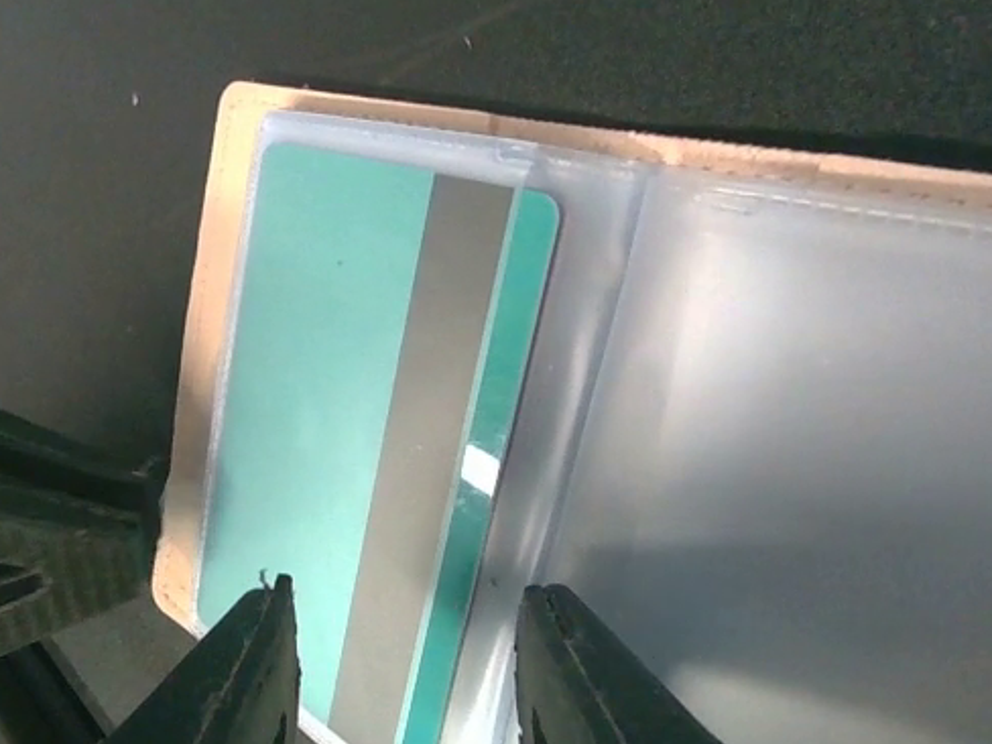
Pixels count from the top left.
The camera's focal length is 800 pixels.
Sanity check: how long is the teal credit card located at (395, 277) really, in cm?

approx. 8.6 cm

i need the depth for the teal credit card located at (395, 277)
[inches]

approx. 4.4 in

